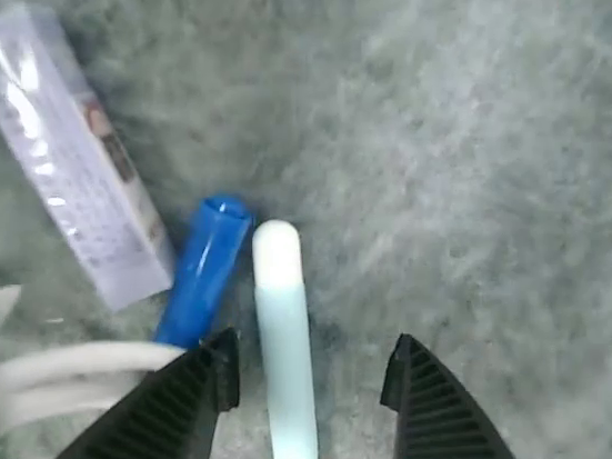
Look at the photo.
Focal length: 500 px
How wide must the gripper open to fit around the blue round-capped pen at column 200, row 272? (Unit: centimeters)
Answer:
I'd estimate 1.2 cm.
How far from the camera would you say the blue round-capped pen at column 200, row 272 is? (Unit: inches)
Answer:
The blue round-capped pen at column 200, row 272 sits about 4.4 in away.
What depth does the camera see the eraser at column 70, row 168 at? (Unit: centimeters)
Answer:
I'd say 10.0 cm.
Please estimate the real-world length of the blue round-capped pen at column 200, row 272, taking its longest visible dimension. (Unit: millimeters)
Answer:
37 mm.
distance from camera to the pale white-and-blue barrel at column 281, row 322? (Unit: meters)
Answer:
0.119 m from the camera.
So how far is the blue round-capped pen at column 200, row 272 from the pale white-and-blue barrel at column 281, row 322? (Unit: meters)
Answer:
About 0.023 m.
